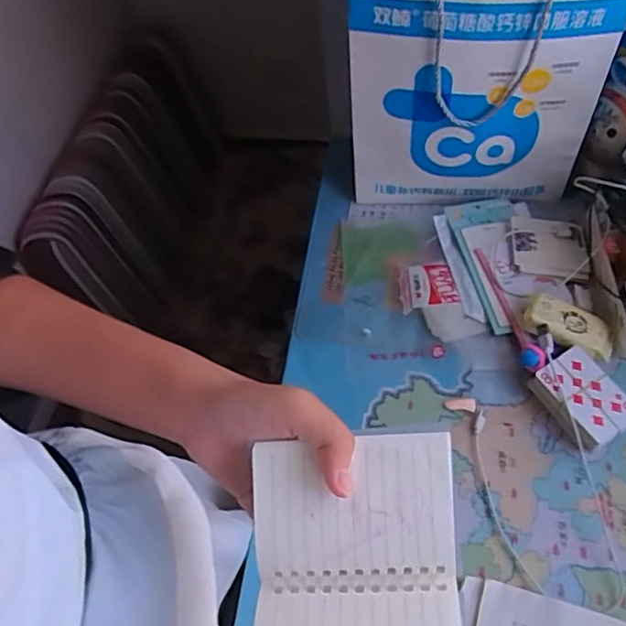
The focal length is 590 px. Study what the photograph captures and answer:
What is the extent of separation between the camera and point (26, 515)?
0.901 ft

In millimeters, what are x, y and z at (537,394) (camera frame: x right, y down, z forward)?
(225, 82, 572)

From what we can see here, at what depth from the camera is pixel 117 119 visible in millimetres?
1268

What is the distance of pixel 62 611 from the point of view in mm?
286

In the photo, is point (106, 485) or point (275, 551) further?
point (106, 485)

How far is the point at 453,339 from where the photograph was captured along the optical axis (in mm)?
617

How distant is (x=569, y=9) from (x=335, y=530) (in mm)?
475

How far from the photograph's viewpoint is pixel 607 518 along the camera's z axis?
517 mm

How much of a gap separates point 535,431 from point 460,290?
6.67 inches

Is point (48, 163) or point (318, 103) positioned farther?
point (318, 103)

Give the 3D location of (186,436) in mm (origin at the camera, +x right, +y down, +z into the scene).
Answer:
(-70, 69, 342)

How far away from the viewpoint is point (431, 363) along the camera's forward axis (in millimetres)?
609

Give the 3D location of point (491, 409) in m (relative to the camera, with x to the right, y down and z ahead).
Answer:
(0.180, 0.097, 0.577)

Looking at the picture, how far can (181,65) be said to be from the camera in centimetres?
147.7

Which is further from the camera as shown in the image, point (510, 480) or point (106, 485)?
point (510, 480)

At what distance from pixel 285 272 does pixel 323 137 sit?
41.0cm

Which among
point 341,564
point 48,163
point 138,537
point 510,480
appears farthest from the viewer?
point 48,163

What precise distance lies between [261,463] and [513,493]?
322 millimetres

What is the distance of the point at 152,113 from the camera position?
137.6cm

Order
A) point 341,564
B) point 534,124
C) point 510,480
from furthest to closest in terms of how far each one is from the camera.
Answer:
point 534,124 → point 510,480 → point 341,564

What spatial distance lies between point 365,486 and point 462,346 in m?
0.335

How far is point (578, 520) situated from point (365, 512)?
312 millimetres

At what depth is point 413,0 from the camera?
495mm
